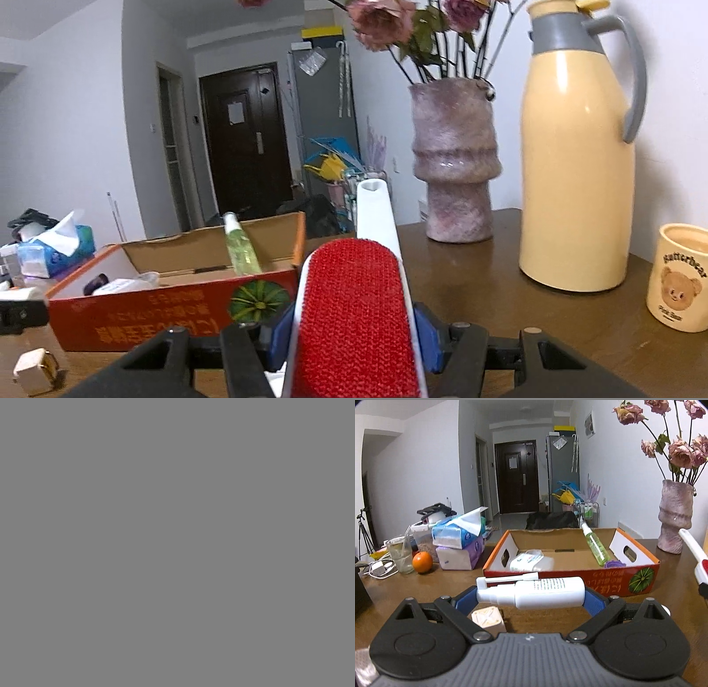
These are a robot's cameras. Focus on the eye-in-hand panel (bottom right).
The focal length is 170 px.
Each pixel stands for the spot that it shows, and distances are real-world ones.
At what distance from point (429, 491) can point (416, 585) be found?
106.93 inches

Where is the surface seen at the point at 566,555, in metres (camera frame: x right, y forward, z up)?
(0.102, 0.457, -0.022)

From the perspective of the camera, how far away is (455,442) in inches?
81.61

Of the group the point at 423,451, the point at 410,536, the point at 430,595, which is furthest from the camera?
the point at 423,451

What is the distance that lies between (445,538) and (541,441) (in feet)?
14.941

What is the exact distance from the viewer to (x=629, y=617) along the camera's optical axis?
81 millimetres

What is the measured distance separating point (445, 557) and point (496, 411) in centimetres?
400.3

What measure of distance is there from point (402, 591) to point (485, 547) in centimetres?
30.7

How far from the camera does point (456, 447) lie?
2.104m

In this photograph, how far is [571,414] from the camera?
250.4cm

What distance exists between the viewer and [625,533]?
1.290 feet

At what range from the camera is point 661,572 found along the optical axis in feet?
1.063

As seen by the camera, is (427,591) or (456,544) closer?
(427,591)

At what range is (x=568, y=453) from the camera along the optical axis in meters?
2.527

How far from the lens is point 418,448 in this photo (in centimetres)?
203.6

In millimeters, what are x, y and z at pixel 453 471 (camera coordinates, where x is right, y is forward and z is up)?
(-1255, 2262, 1229)

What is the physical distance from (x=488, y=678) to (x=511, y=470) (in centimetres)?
477.6

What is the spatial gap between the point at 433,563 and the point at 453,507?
2383 mm

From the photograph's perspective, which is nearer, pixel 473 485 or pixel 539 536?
pixel 539 536

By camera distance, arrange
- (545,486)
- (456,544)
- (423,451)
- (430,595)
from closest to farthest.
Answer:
(430,595) < (456,544) < (423,451) < (545,486)

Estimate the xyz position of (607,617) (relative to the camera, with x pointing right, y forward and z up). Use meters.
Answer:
(0.039, 0.071, -0.036)

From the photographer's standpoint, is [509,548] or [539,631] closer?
[539,631]

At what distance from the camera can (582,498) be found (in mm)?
2106
